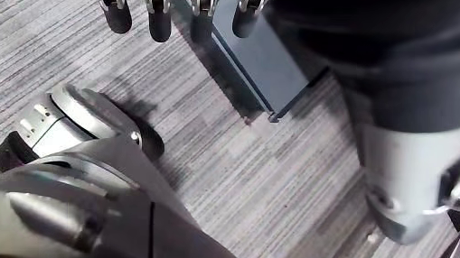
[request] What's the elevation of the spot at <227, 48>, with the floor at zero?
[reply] It's 0.132 meters up.
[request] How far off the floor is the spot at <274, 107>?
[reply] It's 0.142 meters up.
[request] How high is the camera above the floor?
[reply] The camera is at 0.572 meters.
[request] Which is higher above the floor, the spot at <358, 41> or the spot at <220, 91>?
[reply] The spot at <358, 41> is higher.
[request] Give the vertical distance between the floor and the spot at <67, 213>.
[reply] It's 0.449 meters up.
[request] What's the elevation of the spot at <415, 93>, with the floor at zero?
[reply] It's 0.515 meters up.
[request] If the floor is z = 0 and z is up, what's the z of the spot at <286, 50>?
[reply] It's 0.135 meters up.
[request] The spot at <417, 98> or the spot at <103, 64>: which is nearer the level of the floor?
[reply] The spot at <103, 64> is lower.
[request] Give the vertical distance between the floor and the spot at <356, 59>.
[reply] It's 0.512 meters up.
